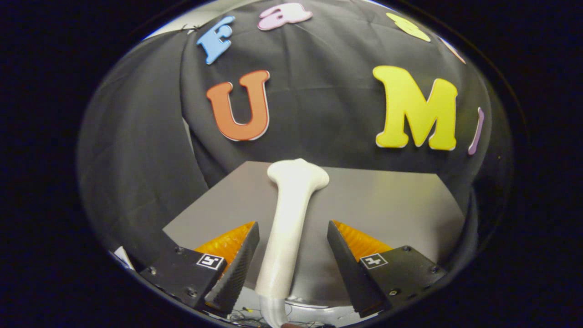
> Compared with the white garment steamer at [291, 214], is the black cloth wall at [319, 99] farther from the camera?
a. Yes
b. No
a. Yes
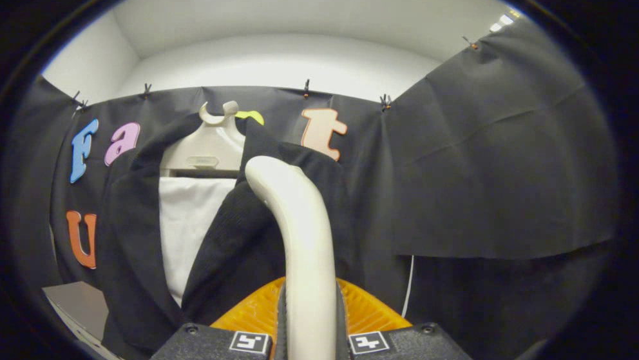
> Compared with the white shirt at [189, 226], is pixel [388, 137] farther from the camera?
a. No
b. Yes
b. Yes
